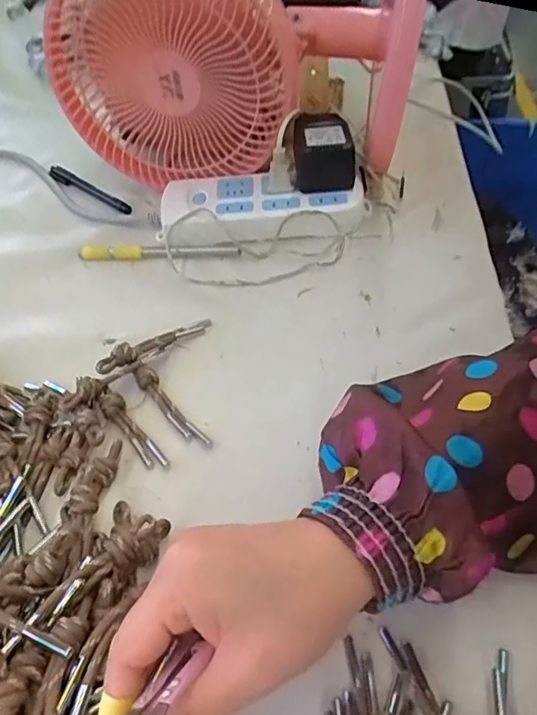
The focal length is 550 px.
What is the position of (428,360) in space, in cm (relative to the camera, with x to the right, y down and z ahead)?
(11.7, 0.2, 40.1)

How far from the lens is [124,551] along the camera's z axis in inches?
11.24

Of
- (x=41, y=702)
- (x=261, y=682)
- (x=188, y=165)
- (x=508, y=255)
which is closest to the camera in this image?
(x=261, y=682)

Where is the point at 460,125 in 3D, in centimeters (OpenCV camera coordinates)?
(22.9, -27.8, 65.2)

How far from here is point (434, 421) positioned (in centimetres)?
28.3

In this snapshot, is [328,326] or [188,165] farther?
[188,165]

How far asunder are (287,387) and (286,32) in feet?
1.10

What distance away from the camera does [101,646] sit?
25.8 cm

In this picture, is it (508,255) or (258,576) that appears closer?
(258,576)

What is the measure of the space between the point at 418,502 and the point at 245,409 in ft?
0.55

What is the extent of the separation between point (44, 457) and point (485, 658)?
0.915 ft

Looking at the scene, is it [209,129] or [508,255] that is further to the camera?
[508,255]

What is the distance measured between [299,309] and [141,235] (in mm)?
190

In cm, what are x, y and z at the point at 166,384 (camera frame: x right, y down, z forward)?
(-7.4, 2.0, 39.5)

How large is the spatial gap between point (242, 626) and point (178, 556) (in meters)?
0.04

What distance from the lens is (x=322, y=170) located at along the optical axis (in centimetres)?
49.2

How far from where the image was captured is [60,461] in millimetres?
347

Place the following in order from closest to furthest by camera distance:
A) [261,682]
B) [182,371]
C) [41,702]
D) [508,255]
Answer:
[261,682] < [41,702] < [182,371] < [508,255]

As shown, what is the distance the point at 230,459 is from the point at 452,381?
14.9 cm

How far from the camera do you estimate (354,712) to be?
256 millimetres

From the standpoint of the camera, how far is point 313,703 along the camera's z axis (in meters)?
0.26

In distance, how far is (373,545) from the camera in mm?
224

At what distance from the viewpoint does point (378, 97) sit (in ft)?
2.12
